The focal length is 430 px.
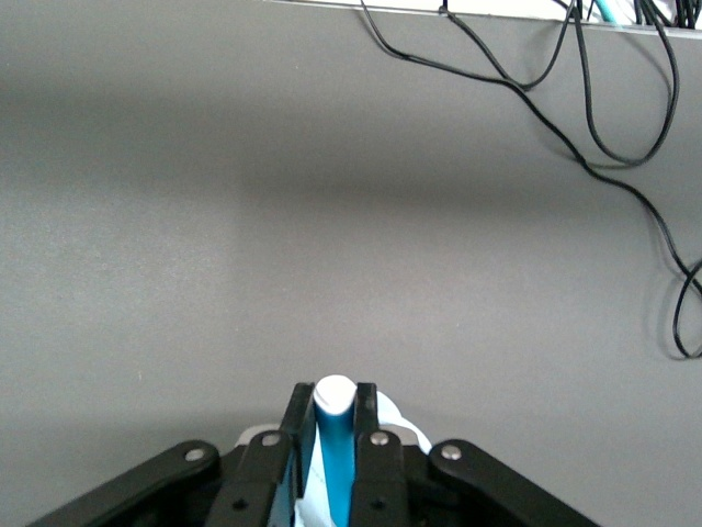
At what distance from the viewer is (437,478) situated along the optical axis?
10.6 centimetres

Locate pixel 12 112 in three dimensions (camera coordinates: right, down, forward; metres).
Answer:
(-0.292, -0.130, 0.359)

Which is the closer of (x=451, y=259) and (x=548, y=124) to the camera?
(x=451, y=259)

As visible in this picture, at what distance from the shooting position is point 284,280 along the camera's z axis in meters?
0.353

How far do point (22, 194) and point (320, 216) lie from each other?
24.8cm

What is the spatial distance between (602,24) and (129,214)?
0.478m

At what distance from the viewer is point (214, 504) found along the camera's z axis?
8.6 centimetres

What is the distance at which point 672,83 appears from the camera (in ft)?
1.343

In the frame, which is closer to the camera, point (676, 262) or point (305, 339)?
point (305, 339)

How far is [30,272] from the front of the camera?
33.9 cm

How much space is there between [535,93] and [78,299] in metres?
0.440

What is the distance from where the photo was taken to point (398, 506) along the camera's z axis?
85mm

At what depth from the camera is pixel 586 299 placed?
36.9 cm

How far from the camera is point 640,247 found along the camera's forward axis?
1.246 ft

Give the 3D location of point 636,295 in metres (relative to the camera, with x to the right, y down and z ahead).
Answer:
(0.250, 0.027, 0.372)

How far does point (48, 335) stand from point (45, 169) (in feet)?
0.455

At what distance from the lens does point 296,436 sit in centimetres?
12.6

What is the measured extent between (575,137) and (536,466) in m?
0.292

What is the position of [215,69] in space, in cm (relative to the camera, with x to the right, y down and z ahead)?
(-12.5, -17.6, 38.0)

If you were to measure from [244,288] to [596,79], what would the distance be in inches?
15.08

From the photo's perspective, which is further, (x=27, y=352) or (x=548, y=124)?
(x=548, y=124)
